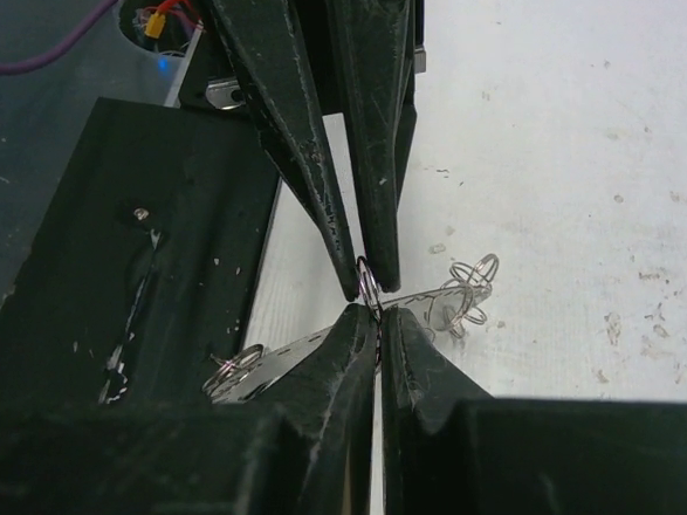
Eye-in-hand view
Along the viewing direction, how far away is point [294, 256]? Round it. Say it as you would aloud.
Thirteen inches.
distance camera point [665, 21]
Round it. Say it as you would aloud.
Seventeen inches.
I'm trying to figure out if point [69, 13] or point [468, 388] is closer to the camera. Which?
Point [468, 388].
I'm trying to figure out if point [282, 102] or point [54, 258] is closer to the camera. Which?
Point [282, 102].
